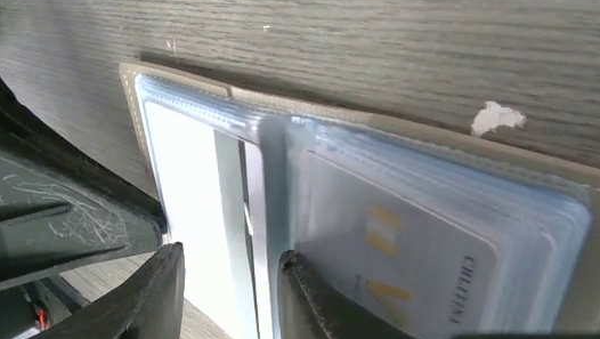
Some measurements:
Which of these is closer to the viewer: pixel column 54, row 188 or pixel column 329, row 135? Pixel column 329, row 135.
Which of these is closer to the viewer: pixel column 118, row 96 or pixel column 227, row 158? Pixel column 227, row 158.
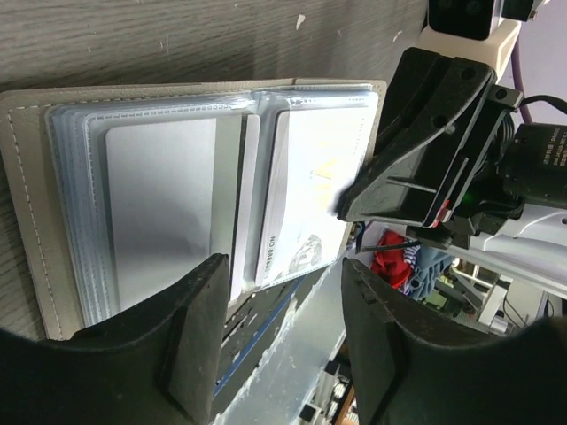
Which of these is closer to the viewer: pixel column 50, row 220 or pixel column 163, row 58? Pixel column 50, row 220.
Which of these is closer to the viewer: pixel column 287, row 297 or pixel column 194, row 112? Pixel column 194, row 112.
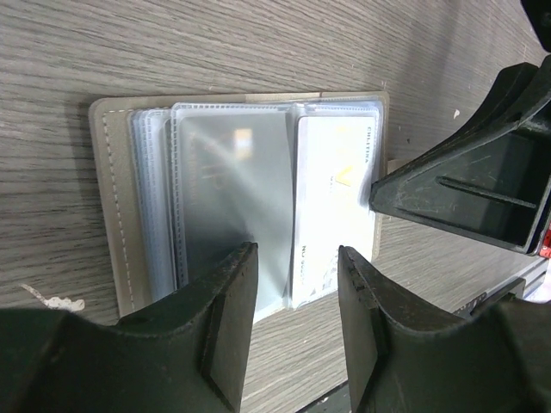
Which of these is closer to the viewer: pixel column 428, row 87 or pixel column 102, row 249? Pixel column 102, row 249.
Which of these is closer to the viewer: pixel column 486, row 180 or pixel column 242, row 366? Pixel column 242, row 366.
